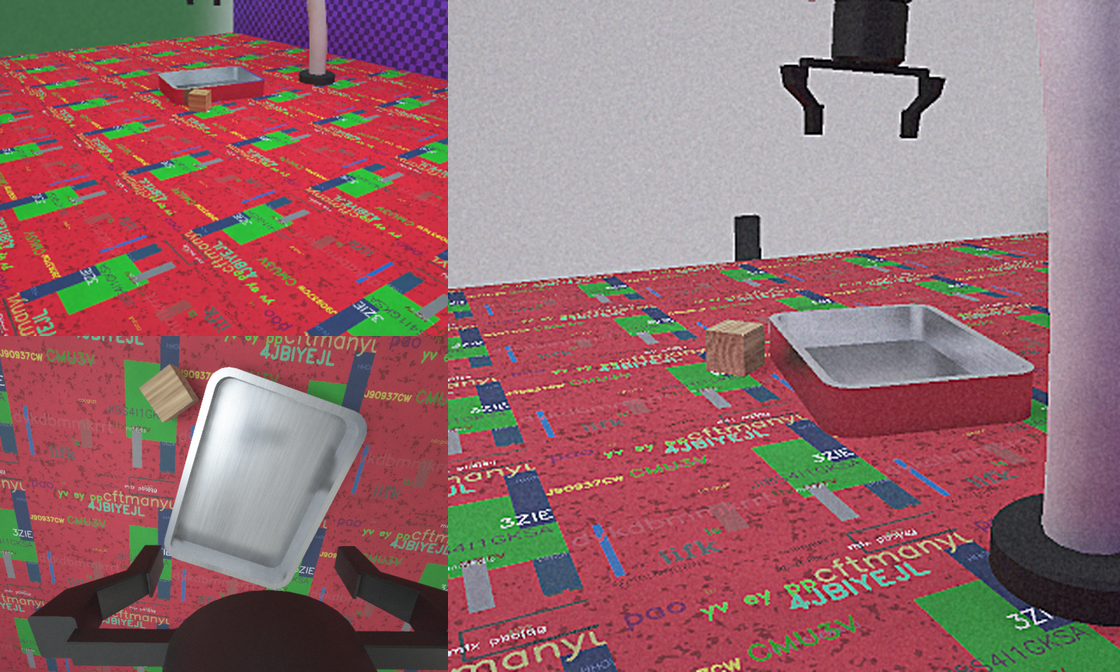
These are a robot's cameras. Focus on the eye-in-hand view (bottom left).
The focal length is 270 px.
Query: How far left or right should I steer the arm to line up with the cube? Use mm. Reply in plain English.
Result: That's 66 mm left.
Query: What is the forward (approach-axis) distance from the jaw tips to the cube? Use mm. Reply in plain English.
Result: 161 mm along the approach axis.
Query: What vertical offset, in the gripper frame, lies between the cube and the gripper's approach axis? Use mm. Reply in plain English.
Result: 72 mm up relative to the gripper axis.
